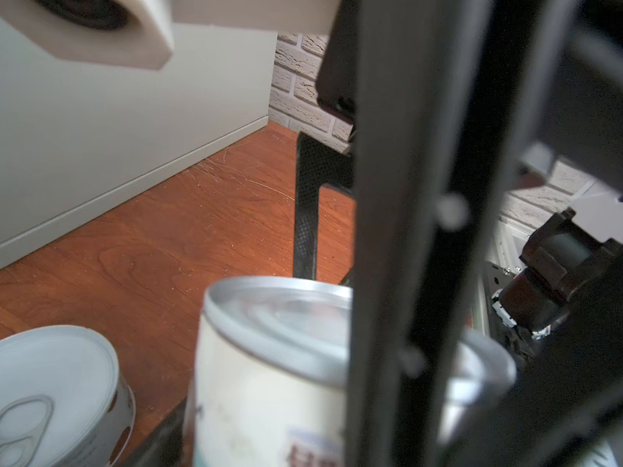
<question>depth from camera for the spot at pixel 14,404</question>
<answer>13.5 cm</answer>
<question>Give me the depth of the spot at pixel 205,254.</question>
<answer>30.9 cm</answer>
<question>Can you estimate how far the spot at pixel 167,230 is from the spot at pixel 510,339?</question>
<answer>44.3 cm</answer>
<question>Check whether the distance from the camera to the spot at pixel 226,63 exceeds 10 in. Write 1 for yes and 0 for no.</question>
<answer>1</answer>
